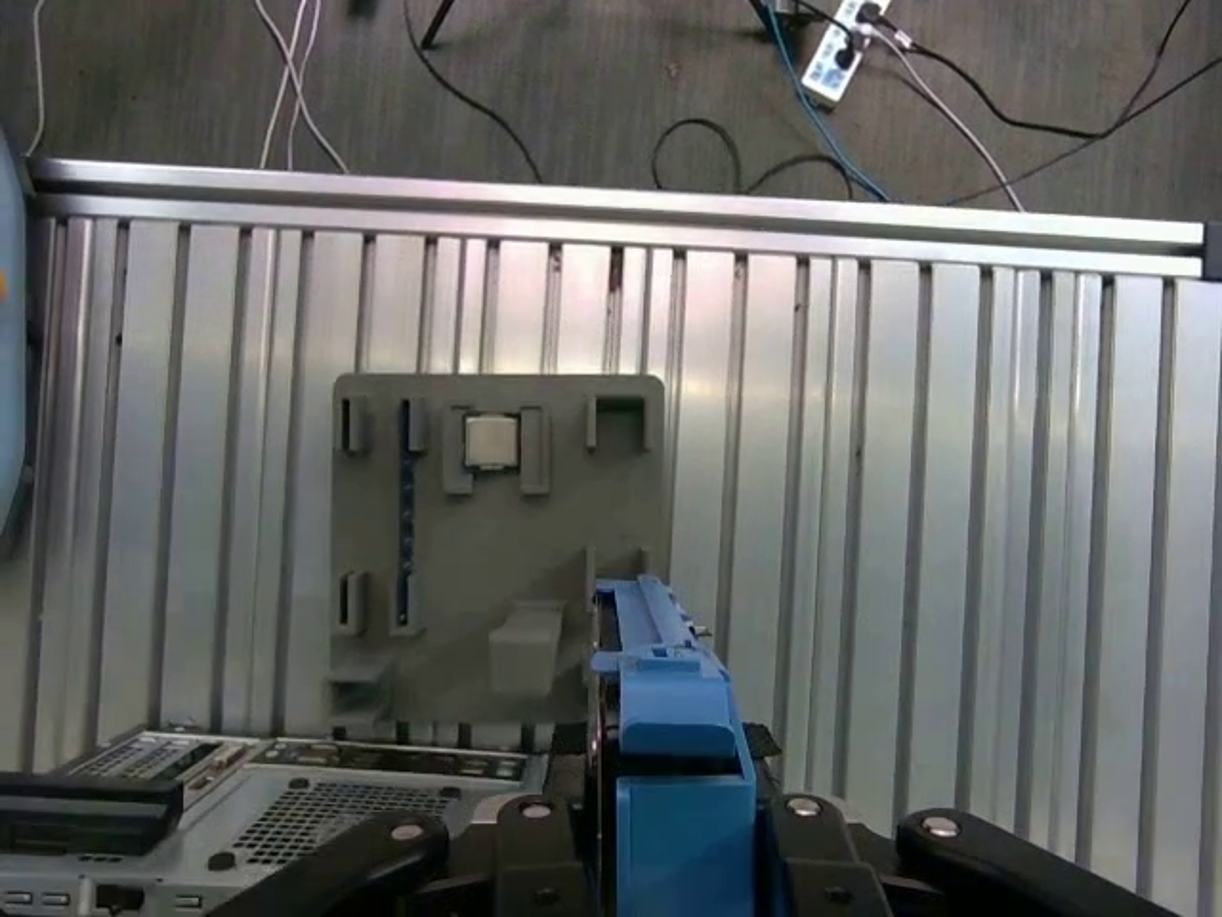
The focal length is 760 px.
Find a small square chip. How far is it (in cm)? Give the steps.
Position in the image: (495, 440)
Edges: (491, 413), (491, 470)
Apparent span = 470 - 413 = 57 px
Real span ≈ 3.5 cm
Depth = focal length * real span / apparent span = 760 * 3.5 / 57 = 46.7 cm
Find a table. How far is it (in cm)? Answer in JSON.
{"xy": [915, 480], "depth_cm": 48.5}
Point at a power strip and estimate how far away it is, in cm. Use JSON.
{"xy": [835, 48], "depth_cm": 132.2}
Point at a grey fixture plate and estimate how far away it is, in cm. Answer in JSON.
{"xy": [499, 537], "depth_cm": 47.3}
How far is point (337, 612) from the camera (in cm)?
45.2
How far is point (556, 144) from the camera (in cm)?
134.4
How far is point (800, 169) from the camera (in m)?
1.34
